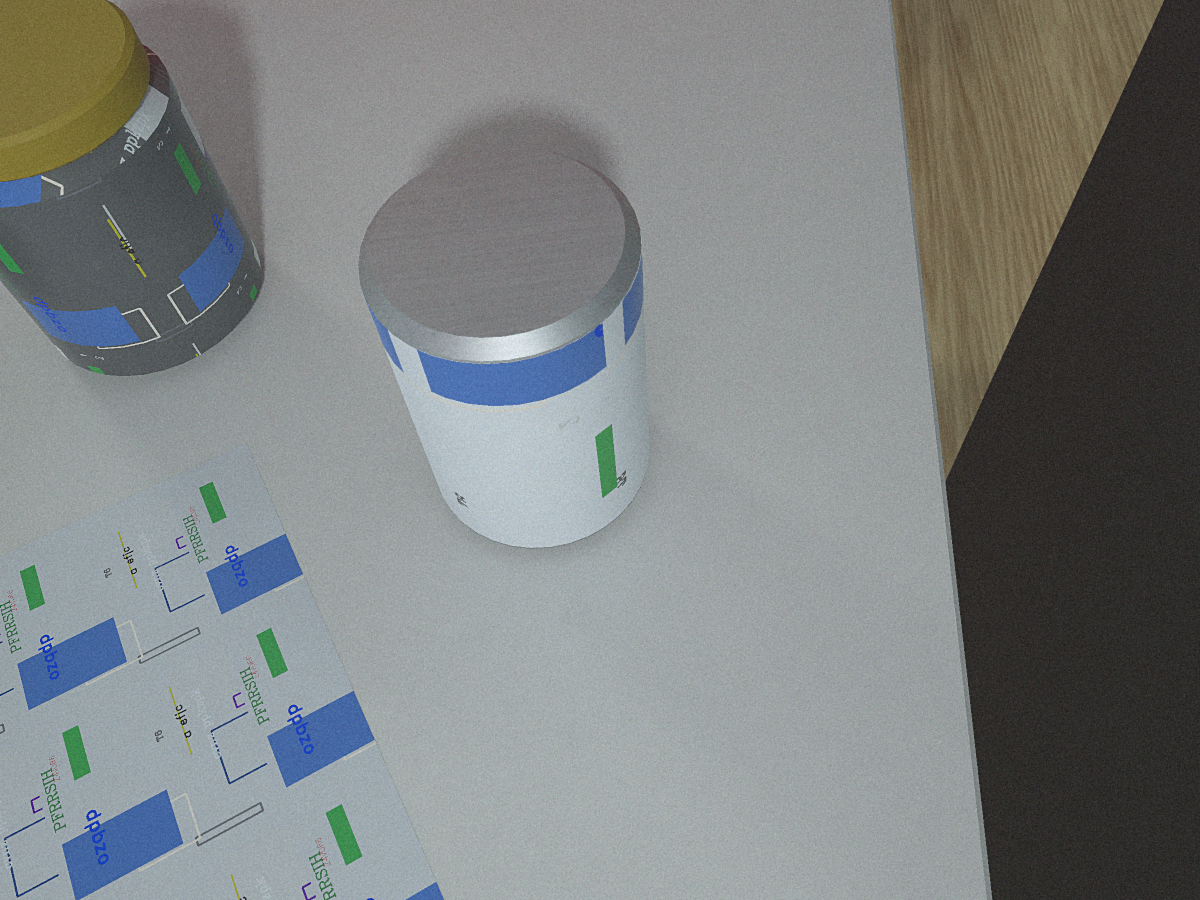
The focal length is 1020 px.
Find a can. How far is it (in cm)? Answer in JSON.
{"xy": [517, 339], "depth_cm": 24.5}
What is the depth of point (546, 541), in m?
0.33
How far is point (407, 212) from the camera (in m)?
0.27
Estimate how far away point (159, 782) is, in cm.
30.3
